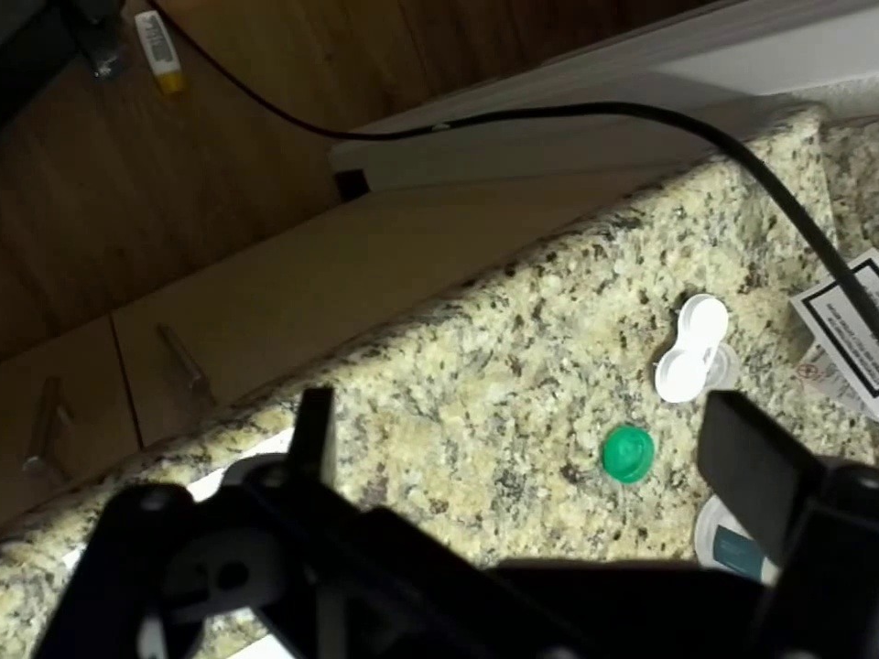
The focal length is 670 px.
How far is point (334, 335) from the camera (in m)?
0.391
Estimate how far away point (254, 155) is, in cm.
117.0
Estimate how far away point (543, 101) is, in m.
0.626
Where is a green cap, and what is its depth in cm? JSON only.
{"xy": [626, 453], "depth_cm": 38.8}
